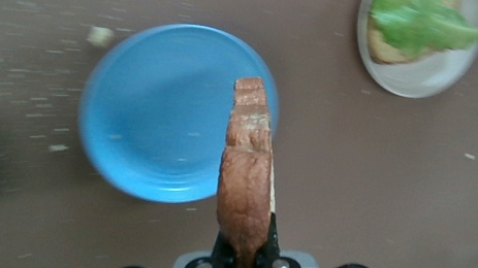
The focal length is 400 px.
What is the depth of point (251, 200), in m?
0.124
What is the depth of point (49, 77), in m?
0.384
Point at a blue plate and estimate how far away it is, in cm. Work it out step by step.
Pixel: (155, 107)
Opposite edges: (108, 179), (240, 40)
Size in pixels = sqrt((240 - 108)**2 + (179 - 40)**2) = 192 px
Actual size ~ 19.7 cm
Distance from the camera = focal length * actual size / size in pixels = 400 * 19.7 / 192 = 41.0 cm
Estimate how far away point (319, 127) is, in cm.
51.6
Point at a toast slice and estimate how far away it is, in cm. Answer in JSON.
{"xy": [385, 54], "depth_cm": 49.5}
